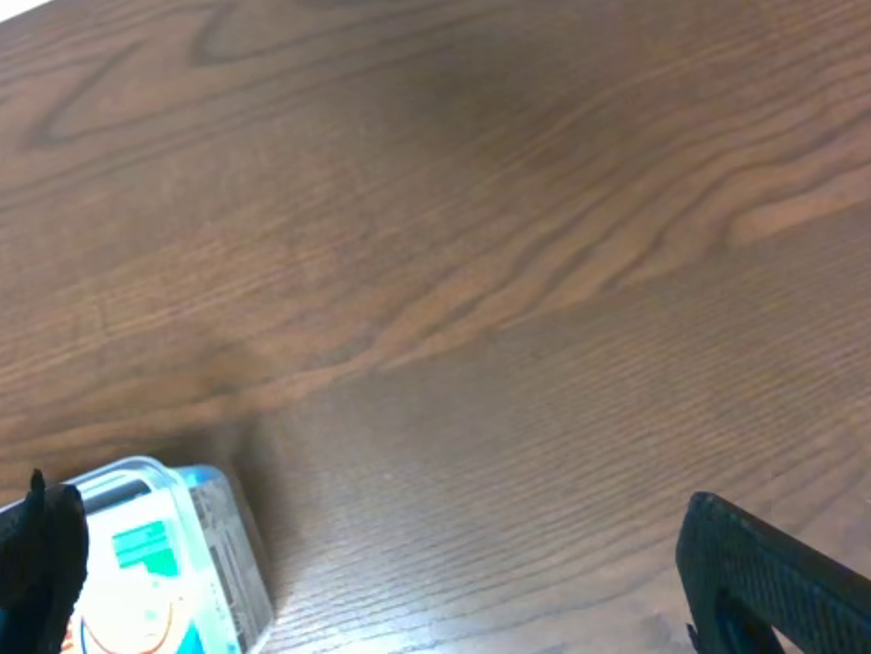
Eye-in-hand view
Which way, and how far, should the hand shift sideways to be centered on the container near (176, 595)? Answer in a sentence. Laterally, the container lies away from the gripper tips by 11.3 cm left.
How far does the hand need to go straight ahead to be even with the container? Answer in a sentence. Along the gripper's pointing direction, the container lies ahead of the fingertips by 16.0 cm.
